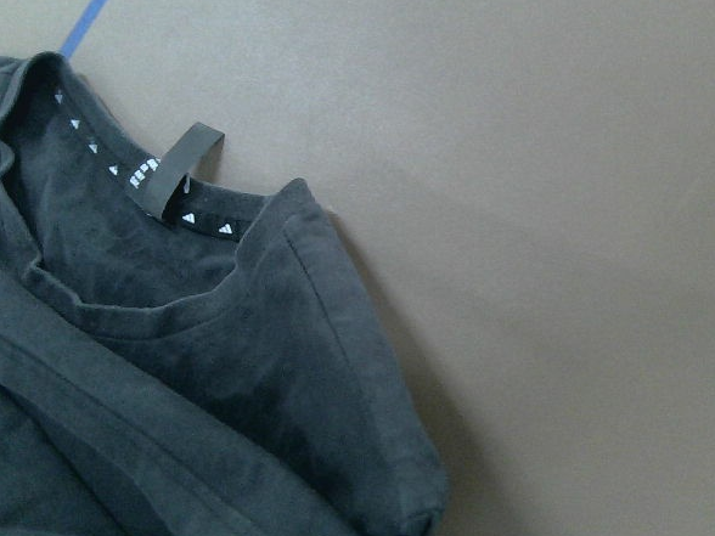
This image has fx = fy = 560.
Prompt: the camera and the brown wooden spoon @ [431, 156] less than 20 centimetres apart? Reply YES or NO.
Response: brown wooden spoon not visible

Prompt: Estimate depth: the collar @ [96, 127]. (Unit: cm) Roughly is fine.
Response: 30

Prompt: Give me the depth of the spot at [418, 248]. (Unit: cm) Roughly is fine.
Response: 24

